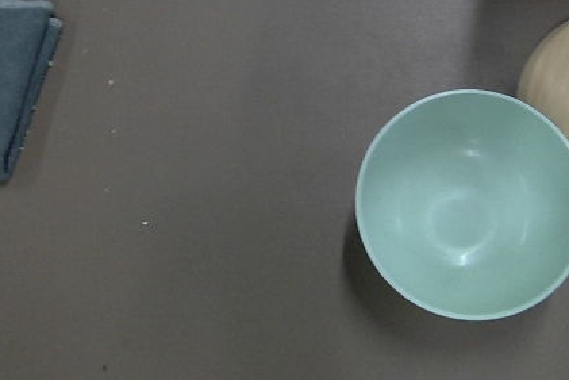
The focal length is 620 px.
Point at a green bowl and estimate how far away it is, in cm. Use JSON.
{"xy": [473, 192], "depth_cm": 40.8}
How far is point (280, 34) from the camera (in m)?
0.44
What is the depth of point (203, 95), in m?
0.43
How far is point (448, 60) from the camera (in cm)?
43.9
